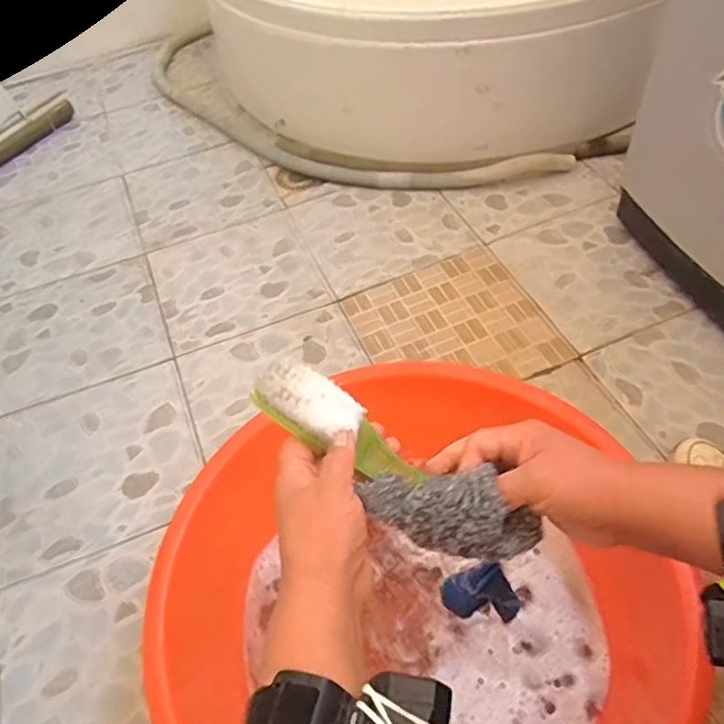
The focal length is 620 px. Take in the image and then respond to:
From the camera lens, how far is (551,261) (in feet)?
3.478

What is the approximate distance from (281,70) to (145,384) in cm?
72.7

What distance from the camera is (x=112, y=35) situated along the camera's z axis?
5.978 feet

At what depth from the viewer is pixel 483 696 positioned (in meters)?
0.661

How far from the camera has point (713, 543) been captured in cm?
33.0

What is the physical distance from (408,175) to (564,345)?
49.6 centimetres

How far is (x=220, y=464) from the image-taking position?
72.7 cm

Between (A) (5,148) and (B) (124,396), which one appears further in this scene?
(A) (5,148)

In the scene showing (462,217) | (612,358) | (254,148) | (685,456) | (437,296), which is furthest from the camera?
(254,148)

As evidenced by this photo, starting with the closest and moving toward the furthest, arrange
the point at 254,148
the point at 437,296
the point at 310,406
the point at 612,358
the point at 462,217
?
the point at 310,406 → the point at 612,358 → the point at 437,296 → the point at 462,217 → the point at 254,148

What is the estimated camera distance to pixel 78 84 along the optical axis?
162.4cm

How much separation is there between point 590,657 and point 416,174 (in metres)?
0.909

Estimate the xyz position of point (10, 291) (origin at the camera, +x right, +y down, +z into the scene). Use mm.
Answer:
(-648, -129, 1137)

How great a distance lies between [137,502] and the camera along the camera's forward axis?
84.3cm

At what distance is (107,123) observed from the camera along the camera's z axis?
4.869 ft

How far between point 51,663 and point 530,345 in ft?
2.554

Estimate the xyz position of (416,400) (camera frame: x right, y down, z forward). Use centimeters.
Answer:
(6.9, 4.9, 77.7)

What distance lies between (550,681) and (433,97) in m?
1.026

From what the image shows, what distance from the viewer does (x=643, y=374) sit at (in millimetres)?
921

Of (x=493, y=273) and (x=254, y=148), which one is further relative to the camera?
(x=254, y=148)

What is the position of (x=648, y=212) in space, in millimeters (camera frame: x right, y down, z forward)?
(470, -246, 1011)

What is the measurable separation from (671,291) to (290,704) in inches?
36.99
